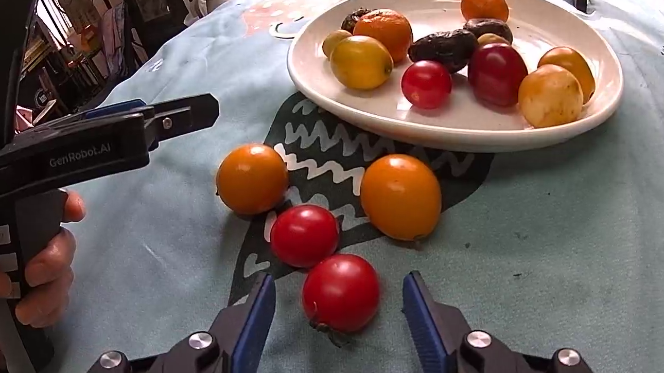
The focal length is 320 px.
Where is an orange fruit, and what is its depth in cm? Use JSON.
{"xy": [251, 178], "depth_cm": 15.2}
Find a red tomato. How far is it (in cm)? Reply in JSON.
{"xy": [306, 231], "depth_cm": 13.2}
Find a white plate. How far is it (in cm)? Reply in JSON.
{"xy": [543, 24], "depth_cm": 21.4}
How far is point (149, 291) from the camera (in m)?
0.154
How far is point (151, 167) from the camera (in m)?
0.228
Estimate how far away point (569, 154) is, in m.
0.142
